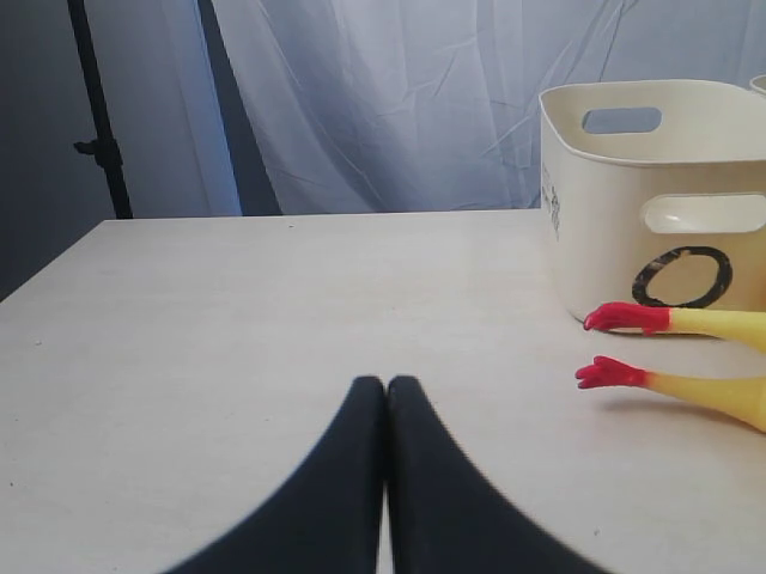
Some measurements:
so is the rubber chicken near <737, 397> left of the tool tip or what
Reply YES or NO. NO
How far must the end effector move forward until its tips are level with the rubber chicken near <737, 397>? 19.8 cm
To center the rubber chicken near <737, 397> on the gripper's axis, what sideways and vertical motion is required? right 20.7 cm, then down 12.7 cm
